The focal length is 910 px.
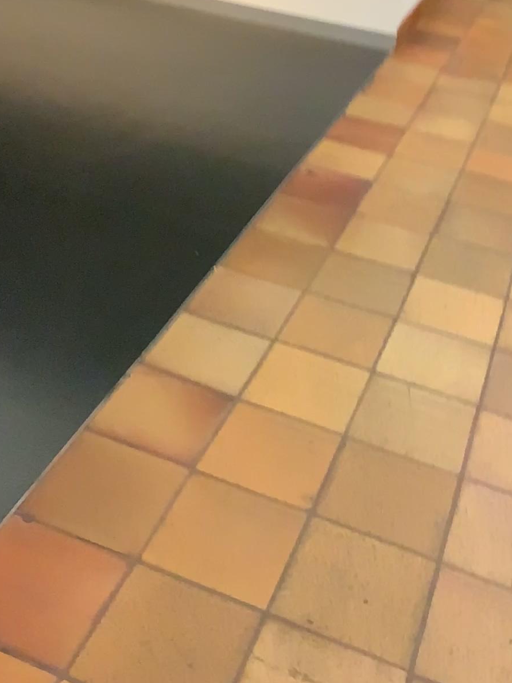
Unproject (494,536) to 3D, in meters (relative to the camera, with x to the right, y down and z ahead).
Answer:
(0.46, 0.37, 1.81)

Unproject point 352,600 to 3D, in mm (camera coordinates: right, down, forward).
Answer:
(167, 449, 1651)

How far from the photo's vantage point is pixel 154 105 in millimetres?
3298

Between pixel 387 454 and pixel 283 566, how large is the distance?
0.38 m

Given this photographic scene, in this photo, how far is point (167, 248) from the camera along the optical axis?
8.26 feet

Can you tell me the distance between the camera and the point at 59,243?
2477 millimetres

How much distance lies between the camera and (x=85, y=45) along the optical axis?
12.4 ft

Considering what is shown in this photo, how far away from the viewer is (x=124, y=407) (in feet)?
6.52

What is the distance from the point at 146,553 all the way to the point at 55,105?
2036mm

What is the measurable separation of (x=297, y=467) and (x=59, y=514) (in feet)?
1.59

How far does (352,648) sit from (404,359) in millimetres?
826

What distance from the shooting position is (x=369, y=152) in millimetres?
3141

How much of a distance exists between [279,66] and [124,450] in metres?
2.32

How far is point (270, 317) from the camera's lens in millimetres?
2314

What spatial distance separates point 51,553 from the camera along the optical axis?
1.66 metres

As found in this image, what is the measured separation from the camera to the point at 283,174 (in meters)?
2.94

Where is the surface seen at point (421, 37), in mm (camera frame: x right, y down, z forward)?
(788, -1442, 4240)

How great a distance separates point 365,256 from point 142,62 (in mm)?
1594
